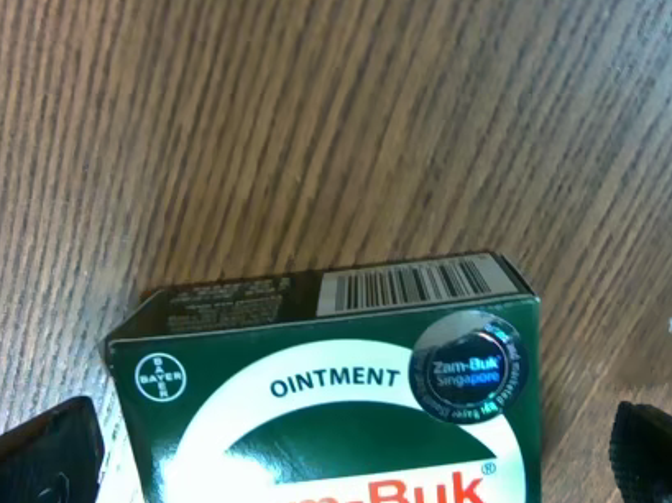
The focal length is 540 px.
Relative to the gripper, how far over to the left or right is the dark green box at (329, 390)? From here, 0.6 cm to the left.
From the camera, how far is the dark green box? Roughly 8.0 cm.
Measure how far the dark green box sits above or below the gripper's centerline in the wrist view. A correction of 1.6 cm up.
